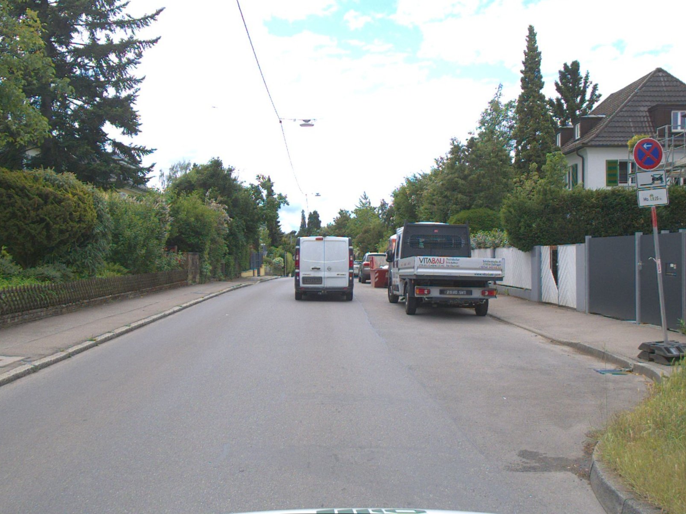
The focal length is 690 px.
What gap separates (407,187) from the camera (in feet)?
139

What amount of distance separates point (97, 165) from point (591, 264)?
75.7ft

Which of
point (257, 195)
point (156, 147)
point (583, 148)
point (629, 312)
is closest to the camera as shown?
point (629, 312)

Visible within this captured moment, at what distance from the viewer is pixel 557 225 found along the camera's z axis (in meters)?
19.7

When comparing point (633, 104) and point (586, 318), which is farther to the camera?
point (633, 104)

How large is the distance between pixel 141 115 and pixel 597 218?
18.5m

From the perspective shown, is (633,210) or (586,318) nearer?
(586,318)

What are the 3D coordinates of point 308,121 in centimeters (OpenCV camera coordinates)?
(-131, -491, 2625)

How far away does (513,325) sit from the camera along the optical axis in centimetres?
1457

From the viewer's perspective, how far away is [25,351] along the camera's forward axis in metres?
9.82

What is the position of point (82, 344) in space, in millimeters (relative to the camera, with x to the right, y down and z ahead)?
(-4086, 1307, 10842)

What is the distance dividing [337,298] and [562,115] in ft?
112

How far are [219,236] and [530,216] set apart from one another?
65.6 ft

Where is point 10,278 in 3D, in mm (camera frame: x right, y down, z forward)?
(-7350, 453, 15238)

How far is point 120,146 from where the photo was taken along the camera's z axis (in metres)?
29.8

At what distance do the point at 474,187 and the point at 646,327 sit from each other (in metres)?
21.5

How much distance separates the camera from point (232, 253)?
43.7 m

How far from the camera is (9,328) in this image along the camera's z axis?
479 inches

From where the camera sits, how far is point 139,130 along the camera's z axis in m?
29.8

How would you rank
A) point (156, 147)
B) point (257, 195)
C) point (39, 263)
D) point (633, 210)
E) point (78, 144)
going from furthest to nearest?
point (257, 195) > point (156, 147) > point (78, 144) > point (633, 210) > point (39, 263)

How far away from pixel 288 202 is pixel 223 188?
5.37 metres

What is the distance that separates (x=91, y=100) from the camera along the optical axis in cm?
2952
